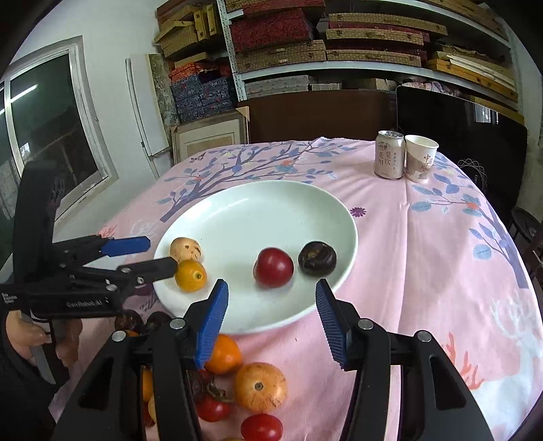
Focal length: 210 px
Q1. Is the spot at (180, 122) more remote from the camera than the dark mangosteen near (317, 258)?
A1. yep

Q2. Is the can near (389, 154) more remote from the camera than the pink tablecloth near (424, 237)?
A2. yep

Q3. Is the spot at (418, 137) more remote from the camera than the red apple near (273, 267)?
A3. yep

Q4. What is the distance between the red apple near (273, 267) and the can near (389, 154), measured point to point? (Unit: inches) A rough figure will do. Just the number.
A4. 13

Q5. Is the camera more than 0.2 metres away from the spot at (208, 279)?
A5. yep

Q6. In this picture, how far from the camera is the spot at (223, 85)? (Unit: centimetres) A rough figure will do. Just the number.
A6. 115

